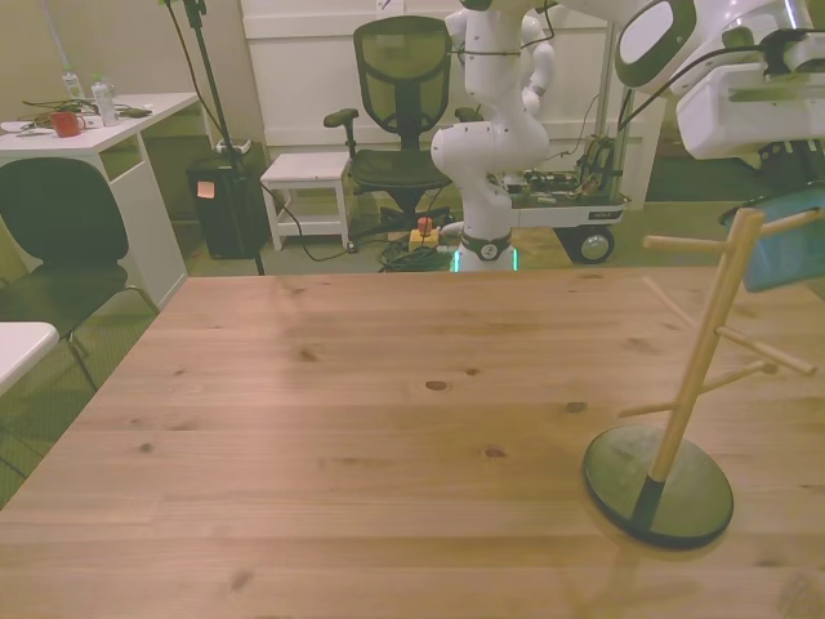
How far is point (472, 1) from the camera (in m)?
0.836
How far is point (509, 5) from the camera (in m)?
0.857
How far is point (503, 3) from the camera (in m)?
0.847
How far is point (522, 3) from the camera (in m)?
0.856
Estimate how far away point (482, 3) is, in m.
0.837
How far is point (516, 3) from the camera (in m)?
0.852
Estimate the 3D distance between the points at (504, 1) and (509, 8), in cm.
2.5
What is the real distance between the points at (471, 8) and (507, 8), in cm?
6.4
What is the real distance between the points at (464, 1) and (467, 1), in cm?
0.6
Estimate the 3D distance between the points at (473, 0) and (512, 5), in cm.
7.3
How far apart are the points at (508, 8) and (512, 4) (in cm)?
1.2
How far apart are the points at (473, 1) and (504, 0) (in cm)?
5.3
